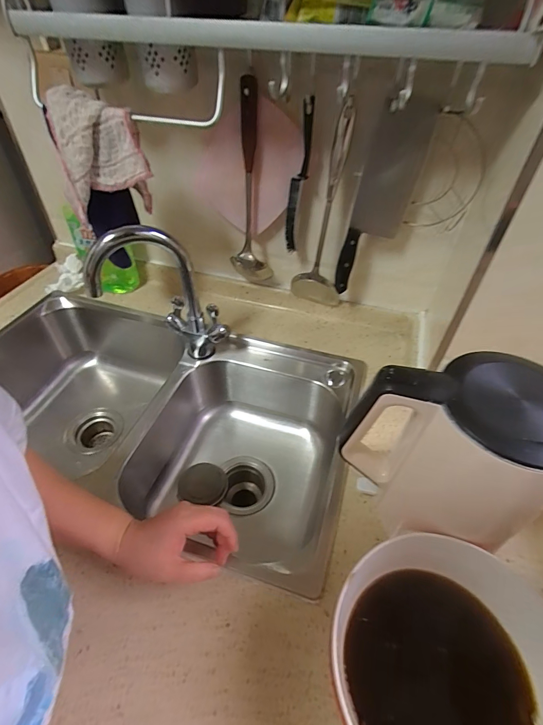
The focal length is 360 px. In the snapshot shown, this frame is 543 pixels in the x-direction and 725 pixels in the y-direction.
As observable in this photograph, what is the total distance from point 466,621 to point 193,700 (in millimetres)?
271

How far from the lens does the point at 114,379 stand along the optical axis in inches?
34.01

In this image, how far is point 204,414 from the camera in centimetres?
71.6

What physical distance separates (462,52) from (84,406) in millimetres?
895

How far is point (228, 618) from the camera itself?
0.39 meters

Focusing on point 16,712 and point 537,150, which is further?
point 537,150

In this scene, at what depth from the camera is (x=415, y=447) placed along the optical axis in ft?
1.18

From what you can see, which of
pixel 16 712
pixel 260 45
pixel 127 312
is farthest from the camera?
pixel 127 312

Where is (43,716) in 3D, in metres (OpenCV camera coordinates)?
(-0.171, 0.265, 0.272)

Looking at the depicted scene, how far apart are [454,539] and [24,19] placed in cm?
84.6

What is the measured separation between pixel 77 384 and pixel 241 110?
0.68 m

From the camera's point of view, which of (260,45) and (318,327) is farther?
(318,327)

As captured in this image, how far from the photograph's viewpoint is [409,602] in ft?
1.20

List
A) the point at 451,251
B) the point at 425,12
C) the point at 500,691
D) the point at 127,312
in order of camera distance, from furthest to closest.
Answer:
the point at 127,312, the point at 451,251, the point at 425,12, the point at 500,691

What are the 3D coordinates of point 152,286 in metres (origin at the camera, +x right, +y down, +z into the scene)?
(-0.282, -0.179, 0.859)

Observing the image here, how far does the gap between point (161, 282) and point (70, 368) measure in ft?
0.96

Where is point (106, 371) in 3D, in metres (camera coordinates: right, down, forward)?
(-0.396, 0.022, 0.873)

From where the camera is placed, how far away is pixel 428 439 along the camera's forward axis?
1.143 ft

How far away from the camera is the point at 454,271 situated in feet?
2.04

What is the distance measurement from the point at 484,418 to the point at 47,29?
0.74 m

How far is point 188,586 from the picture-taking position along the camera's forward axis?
1.328ft

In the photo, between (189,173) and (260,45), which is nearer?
(260,45)

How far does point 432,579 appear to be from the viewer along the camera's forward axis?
381 millimetres
